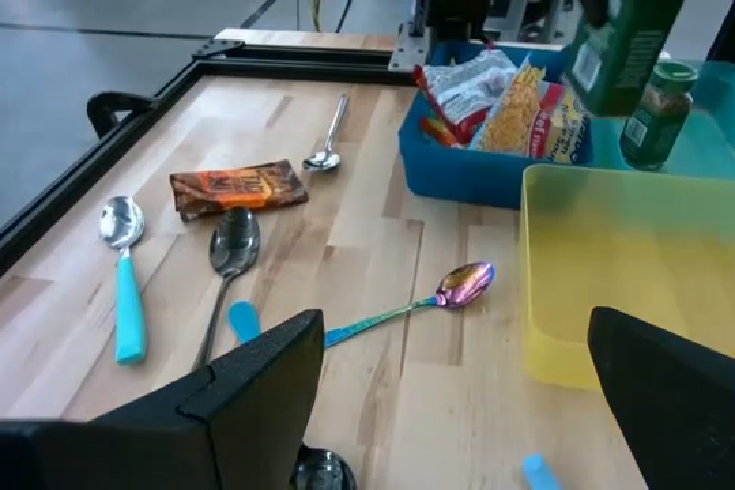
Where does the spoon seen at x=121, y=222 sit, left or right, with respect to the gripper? left
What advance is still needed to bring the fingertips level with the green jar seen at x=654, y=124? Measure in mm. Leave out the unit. 376
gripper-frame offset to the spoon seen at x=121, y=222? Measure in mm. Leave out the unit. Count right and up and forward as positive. -288, -60, +294
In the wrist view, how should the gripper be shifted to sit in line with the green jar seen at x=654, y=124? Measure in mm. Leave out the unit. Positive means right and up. +234, +22
